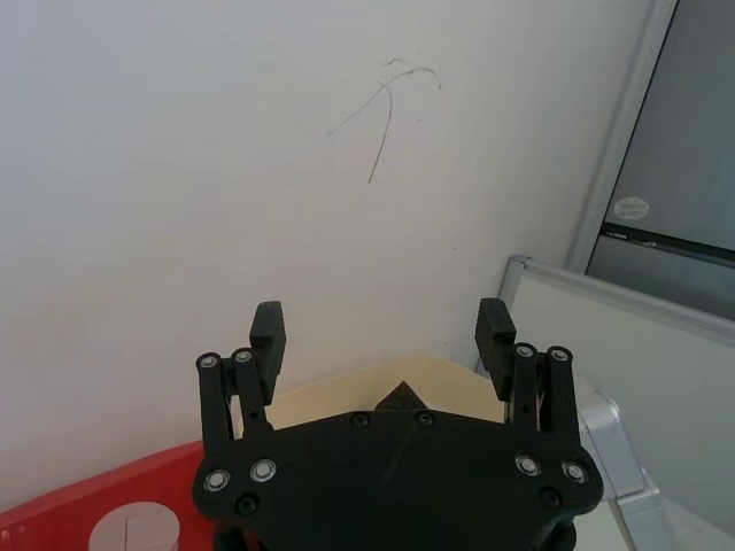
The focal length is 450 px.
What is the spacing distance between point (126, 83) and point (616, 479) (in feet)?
1.220

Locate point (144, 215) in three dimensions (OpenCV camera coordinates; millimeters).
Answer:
(-176, -49, 355)

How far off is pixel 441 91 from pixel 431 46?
0.054m

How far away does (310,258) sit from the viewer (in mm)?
496

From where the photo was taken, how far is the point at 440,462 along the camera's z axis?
116 mm

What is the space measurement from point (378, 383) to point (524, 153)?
421 millimetres

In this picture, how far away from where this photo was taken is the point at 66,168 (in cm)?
30.7

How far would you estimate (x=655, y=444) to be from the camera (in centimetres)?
68.0

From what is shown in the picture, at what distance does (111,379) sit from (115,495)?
3.64 inches

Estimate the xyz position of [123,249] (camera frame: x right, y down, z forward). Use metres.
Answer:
(-0.191, -0.021, 0.353)

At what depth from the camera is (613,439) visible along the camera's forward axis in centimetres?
18.0

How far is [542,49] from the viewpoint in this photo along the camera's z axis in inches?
25.06

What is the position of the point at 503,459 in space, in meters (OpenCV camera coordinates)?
(0.035, 0.047, 0.116)

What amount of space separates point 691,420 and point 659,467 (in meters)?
0.090

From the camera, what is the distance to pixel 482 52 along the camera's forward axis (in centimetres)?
55.7

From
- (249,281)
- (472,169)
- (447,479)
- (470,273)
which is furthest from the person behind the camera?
(470,273)

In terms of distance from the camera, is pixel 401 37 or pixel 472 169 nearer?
pixel 401 37

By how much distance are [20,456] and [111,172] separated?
0.227 metres

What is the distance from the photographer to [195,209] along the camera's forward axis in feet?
1.258

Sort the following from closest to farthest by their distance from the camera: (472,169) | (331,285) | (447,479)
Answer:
(447,479), (331,285), (472,169)

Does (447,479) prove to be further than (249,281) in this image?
No

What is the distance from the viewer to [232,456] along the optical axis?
0.118m

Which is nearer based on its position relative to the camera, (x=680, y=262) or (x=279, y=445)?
(x=279, y=445)
